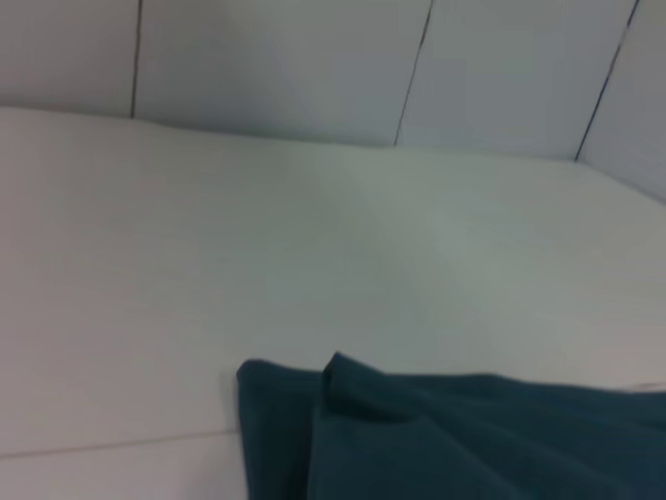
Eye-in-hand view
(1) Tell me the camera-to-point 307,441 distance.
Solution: The camera is 34.8 cm from point 307,441.
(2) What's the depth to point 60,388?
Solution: Approximately 35.2 cm.
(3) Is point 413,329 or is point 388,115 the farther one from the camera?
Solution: Point 388,115 is farther.
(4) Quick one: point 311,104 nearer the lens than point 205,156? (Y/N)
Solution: N
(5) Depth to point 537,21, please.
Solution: I'd estimate 98.1 cm.
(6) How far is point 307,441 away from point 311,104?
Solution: About 64.2 cm apart.
